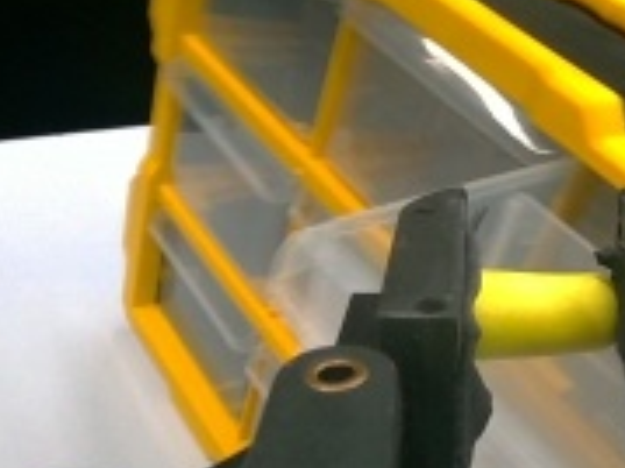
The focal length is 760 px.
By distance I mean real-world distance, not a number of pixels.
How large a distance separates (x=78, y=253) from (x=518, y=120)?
418mm

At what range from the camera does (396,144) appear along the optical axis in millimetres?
297

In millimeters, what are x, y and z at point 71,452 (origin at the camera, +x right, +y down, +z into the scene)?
(-127, 119, 458)

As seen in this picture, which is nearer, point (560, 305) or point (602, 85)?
point (560, 305)

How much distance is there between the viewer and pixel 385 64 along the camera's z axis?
11.55 inches

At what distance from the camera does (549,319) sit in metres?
0.08

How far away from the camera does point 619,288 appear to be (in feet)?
0.27

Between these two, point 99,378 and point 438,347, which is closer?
point 438,347

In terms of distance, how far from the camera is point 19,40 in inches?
44.34

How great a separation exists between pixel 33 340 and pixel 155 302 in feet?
0.24

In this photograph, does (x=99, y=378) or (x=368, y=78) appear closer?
(x=368, y=78)

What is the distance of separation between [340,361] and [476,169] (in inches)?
7.95

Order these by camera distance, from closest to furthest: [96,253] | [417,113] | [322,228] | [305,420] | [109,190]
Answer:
[305,420], [322,228], [417,113], [96,253], [109,190]

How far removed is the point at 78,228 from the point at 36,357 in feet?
0.41

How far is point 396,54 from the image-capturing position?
270 mm

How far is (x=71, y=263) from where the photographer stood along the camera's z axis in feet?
1.88

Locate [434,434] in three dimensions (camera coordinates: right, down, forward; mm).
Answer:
(12, 20, 75)

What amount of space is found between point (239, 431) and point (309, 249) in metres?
0.31

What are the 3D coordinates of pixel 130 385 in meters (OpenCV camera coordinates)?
(-0.106, 0.092, 0.500)

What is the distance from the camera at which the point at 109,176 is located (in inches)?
26.00

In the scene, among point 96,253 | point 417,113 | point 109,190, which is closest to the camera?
point 417,113

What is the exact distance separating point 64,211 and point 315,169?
0.33 meters

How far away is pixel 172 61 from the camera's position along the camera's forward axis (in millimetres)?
419
